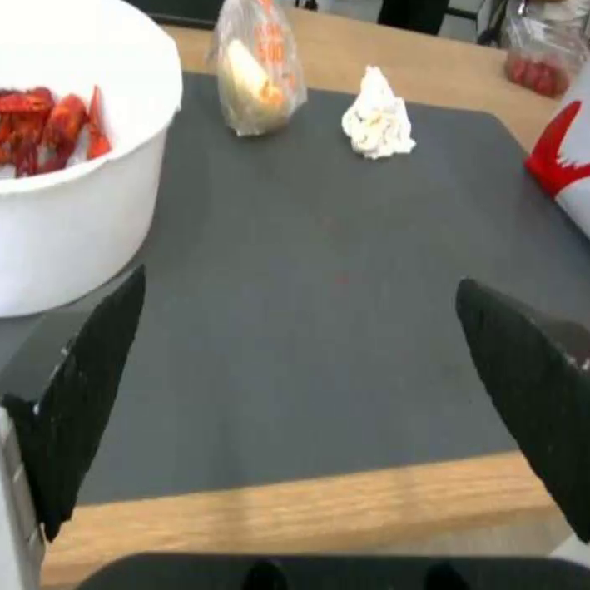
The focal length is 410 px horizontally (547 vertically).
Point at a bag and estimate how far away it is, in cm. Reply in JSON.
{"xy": [259, 68], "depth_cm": 39.8}
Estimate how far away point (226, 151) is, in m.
0.419
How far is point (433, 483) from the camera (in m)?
0.252
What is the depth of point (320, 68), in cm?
58.6
